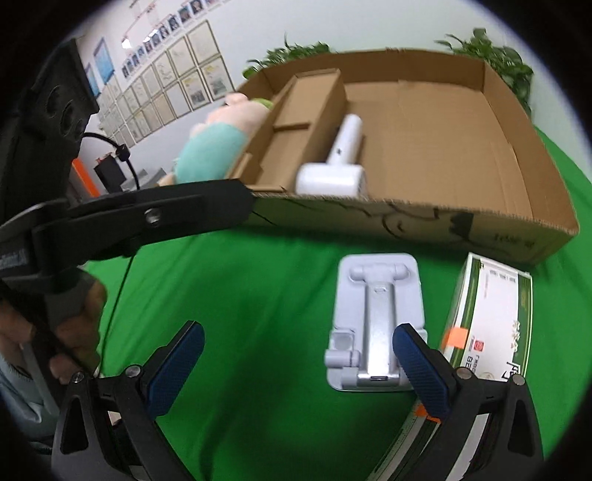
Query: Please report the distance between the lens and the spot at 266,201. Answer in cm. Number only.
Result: 19.0
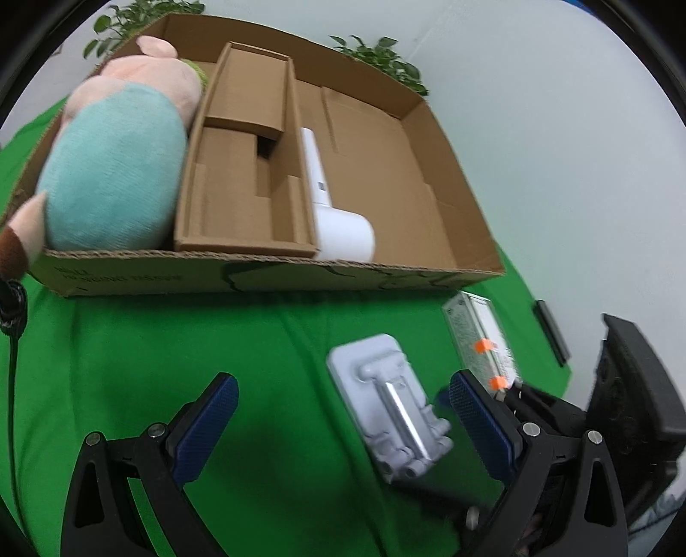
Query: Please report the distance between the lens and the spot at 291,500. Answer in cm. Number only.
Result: 11.6
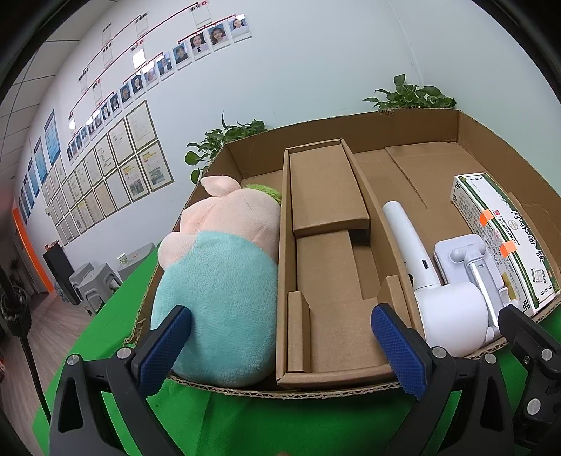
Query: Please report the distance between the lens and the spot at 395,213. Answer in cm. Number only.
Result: 18.2
